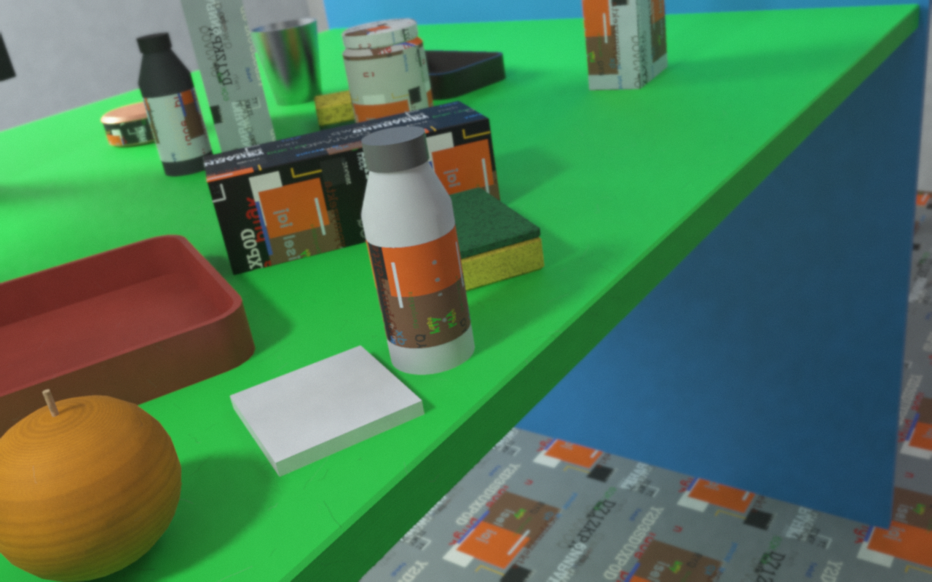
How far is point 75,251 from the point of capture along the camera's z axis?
2.265ft

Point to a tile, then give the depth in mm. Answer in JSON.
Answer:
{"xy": [324, 409], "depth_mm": 407}

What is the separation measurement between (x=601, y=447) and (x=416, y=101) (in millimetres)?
1050

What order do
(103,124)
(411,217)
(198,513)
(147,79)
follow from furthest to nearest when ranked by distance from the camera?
(103,124)
(147,79)
(411,217)
(198,513)

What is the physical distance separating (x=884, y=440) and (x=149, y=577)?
1.295m

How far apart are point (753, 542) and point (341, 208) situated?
1120 millimetres

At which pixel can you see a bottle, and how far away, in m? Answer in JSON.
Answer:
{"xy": [172, 107], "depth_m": 0.822}

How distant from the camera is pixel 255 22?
4.083 m

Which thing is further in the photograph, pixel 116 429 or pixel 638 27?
pixel 638 27

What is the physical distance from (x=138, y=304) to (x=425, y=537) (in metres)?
1.108

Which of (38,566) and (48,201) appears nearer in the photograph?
(38,566)

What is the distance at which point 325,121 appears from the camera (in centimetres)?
92.4

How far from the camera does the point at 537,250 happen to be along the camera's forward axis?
52.4 cm

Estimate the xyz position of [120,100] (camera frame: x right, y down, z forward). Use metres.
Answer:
(-0.507, -0.280, 1.288)

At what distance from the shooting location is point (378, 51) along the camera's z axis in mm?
823

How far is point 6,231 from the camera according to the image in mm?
766

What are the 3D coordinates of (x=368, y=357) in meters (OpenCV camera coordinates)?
(-0.050, 0.034, 0.447)

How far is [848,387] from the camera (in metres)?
1.362

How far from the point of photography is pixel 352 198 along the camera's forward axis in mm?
600
